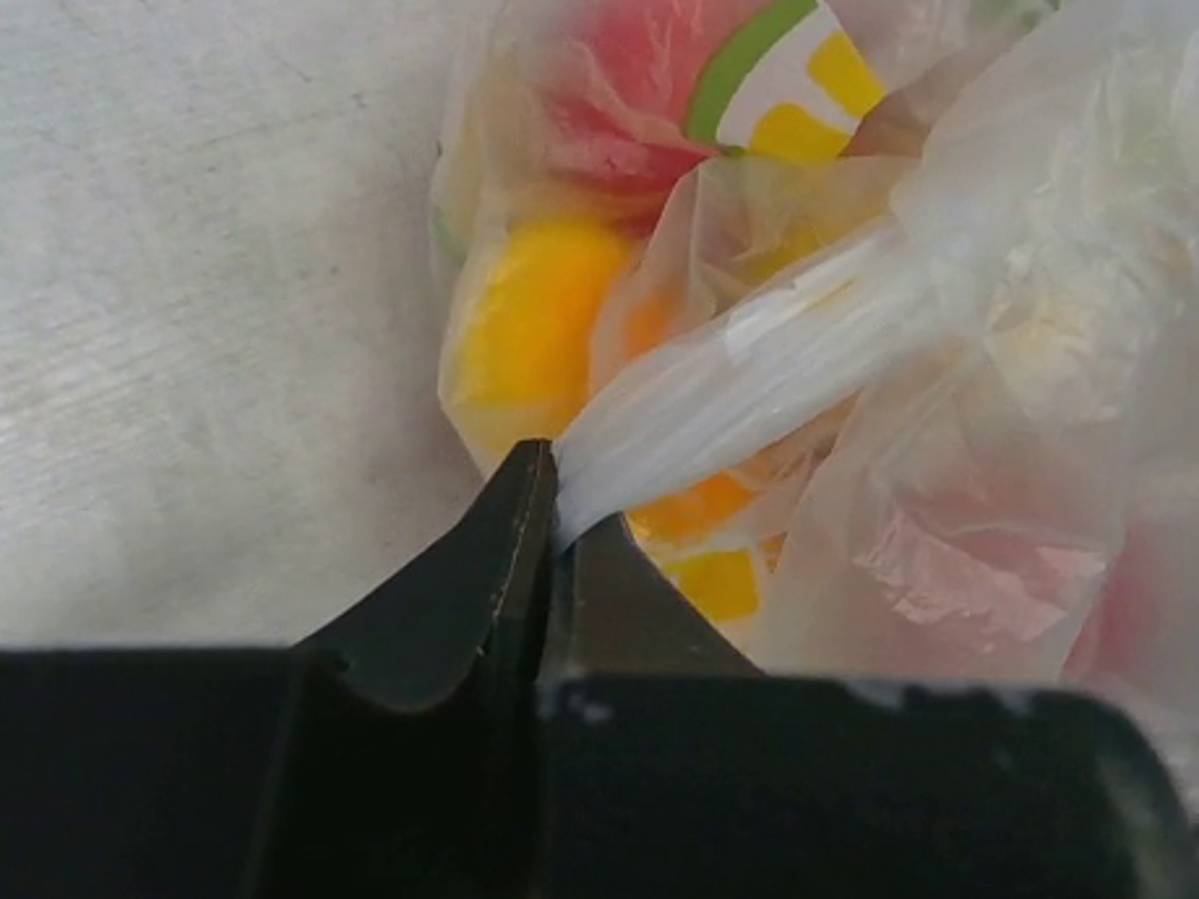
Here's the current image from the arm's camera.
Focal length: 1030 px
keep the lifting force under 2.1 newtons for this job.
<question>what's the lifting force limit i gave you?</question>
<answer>the lifting force should stay under 2.1 newtons.</answer>
<question>Compute the depth of the object at (783, 71) in camera coordinates. Use inches. Roughly is fine.</question>
<answer>7 in</answer>
<question>What width must the gripper clear to close on the object at (783, 71), in inches? Roughly is fine.</question>
<answer>1 in</answer>
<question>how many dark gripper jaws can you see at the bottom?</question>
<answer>two</answer>
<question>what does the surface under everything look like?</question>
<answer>plain, pale grey and lightly scuffed</answer>
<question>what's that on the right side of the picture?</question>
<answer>a translucent plastic bag with colorful things inside</answer>
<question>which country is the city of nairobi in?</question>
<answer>nairobi is in kenya.</answer>
